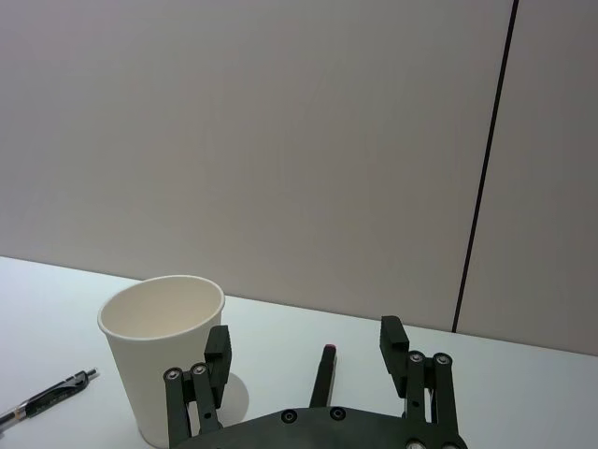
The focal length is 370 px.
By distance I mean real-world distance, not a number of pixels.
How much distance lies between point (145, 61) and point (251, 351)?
1.134 ft

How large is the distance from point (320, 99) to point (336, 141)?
1.81 inches

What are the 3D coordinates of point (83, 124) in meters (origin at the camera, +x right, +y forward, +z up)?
(-0.274, 0.469, 0.129)

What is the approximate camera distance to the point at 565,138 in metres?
0.326

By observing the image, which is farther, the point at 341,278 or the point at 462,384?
the point at 341,278

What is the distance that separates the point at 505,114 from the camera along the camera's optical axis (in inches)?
13.13

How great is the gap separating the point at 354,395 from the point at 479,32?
0.345 metres

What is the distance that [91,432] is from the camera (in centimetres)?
30.7

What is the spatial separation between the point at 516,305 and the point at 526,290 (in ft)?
0.068

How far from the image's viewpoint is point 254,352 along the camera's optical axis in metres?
0.397

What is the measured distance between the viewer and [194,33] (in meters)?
0.387

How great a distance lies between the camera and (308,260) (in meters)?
0.448

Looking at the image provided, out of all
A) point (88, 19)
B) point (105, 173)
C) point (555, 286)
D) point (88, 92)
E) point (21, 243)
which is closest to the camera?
point (555, 286)

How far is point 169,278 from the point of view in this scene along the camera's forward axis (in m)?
0.306

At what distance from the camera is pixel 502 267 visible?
1.263ft

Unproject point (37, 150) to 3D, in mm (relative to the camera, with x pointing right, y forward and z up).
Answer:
(-359, 505, 104)

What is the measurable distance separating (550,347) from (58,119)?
25.83 inches

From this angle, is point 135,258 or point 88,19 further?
point 135,258

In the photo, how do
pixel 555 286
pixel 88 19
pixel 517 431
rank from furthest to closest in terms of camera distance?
pixel 88 19, pixel 555 286, pixel 517 431

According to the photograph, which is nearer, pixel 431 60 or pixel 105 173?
pixel 431 60

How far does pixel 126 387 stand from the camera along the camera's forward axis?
27.0cm

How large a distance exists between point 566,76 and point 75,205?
59.4 cm

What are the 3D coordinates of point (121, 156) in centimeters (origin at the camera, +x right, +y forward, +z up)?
(-22.4, 47.0, 8.8)
